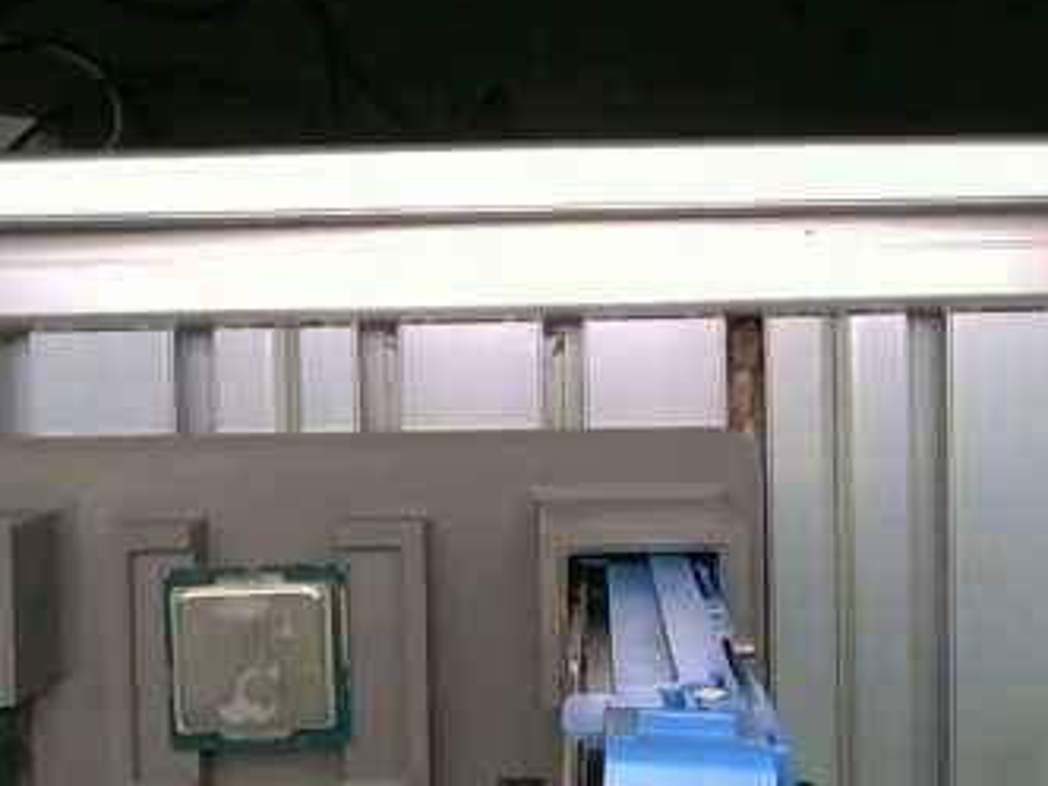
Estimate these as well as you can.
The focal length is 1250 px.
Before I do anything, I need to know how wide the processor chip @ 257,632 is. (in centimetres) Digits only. 3.5
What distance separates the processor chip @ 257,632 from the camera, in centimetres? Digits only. 25.0
